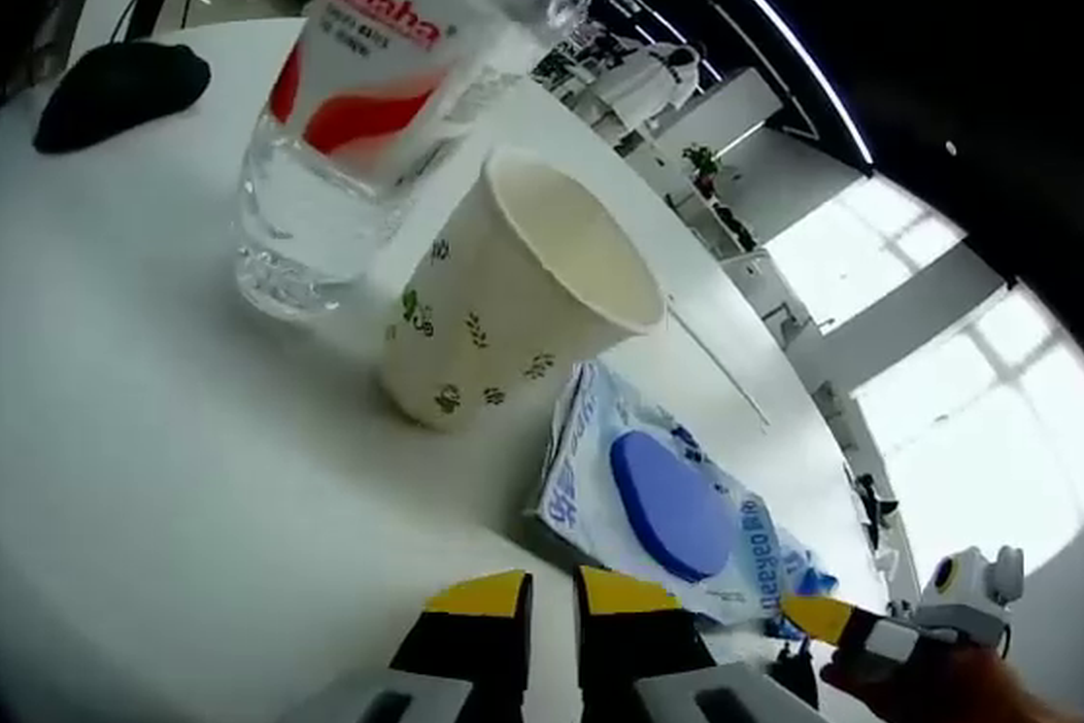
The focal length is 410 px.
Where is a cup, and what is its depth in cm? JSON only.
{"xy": [504, 292], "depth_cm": 8.9}
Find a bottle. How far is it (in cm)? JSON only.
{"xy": [354, 123], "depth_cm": 6.6}
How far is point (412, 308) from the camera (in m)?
0.110
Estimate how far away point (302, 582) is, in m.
0.084
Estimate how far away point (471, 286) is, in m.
0.093
